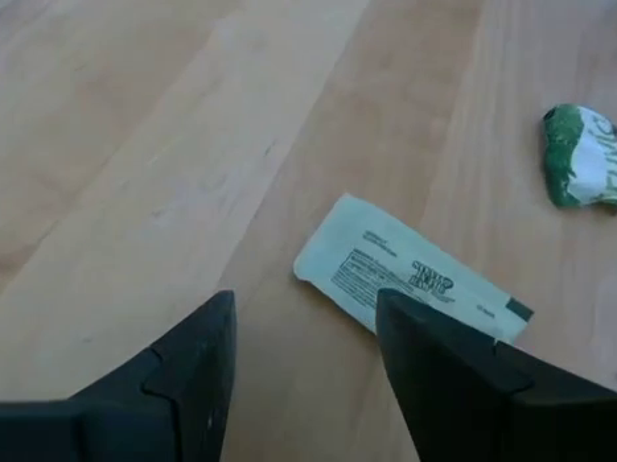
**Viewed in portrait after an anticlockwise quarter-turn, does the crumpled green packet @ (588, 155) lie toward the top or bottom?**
top

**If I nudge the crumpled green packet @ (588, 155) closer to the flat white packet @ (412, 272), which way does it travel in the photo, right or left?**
left

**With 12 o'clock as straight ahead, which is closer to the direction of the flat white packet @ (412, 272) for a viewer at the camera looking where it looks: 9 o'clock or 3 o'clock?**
3 o'clock

